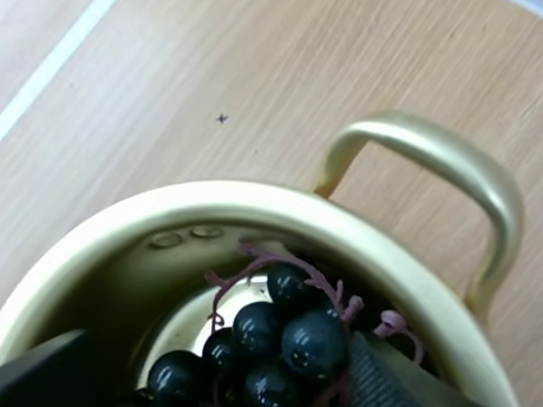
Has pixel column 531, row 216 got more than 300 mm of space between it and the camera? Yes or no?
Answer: No.
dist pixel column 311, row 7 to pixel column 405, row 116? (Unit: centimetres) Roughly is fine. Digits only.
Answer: 7
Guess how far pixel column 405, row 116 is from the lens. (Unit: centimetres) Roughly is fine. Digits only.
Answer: 19
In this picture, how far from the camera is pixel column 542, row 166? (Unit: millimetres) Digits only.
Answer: 179
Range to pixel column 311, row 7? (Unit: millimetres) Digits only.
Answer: 222
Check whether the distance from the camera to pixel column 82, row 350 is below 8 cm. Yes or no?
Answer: No.
